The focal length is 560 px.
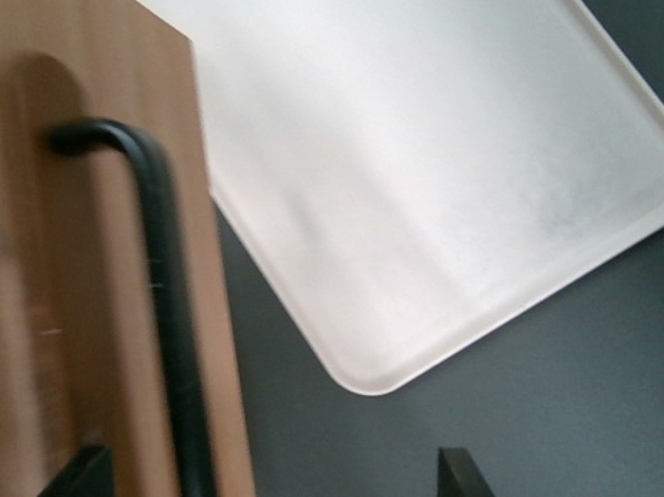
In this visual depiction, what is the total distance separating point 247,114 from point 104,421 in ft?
0.940

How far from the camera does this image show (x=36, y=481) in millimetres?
142

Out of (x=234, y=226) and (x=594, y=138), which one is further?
(x=234, y=226)

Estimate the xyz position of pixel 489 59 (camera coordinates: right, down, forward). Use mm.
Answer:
(100, -120, 361)

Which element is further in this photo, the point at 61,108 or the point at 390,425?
the point at 390,425

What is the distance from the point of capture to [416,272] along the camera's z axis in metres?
0.379

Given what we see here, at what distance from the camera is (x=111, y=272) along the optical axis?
0.163 m

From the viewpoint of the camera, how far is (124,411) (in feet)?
0.517

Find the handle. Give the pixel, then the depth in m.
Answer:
[160, 295], 0.163 m

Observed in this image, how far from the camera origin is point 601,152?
1.139ft

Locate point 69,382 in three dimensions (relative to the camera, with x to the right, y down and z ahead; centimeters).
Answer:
(-7.8, 4.0, 15.9)

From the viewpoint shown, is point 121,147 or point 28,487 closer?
point 28,487

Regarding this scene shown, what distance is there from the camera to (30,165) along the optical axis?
0.157 metres

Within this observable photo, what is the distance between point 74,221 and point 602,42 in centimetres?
32.1

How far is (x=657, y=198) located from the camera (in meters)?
0.341

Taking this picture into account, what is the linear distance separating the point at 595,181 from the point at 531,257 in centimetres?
6.0

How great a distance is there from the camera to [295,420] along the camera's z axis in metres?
0.408
